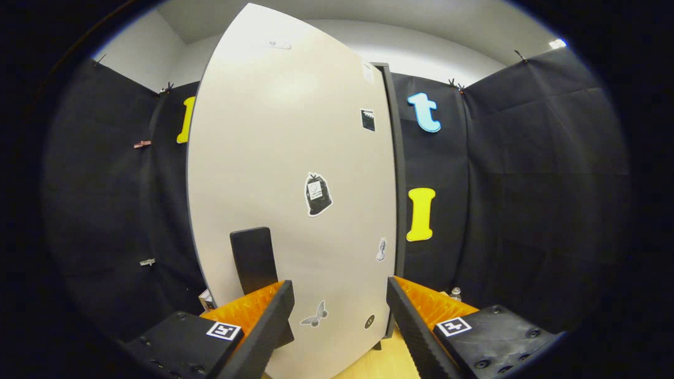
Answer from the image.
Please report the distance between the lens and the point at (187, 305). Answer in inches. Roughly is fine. 24
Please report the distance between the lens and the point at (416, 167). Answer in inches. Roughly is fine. 36
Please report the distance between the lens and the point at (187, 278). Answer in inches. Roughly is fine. 25
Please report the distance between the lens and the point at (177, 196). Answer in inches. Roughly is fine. 26
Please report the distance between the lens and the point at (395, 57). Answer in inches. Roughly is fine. 36
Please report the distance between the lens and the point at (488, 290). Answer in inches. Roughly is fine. 28
